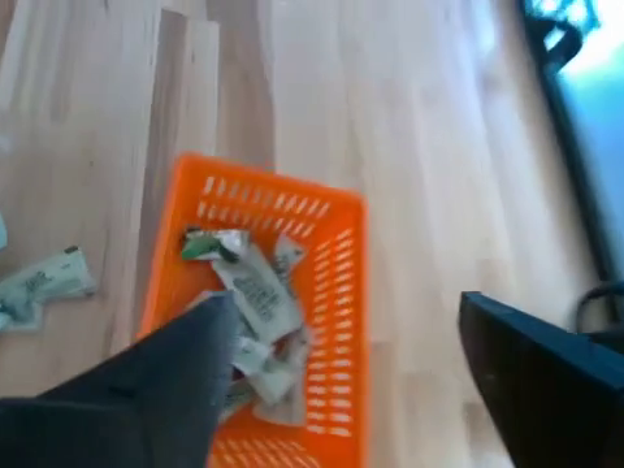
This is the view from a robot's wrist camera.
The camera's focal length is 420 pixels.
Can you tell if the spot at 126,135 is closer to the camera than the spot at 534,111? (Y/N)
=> Y
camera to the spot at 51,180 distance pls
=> 24.5 cm
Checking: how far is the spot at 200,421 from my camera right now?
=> 8.1 cm
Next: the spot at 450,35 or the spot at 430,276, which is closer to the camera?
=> the spot at 430,276
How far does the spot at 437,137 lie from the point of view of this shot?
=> 38.7 cm
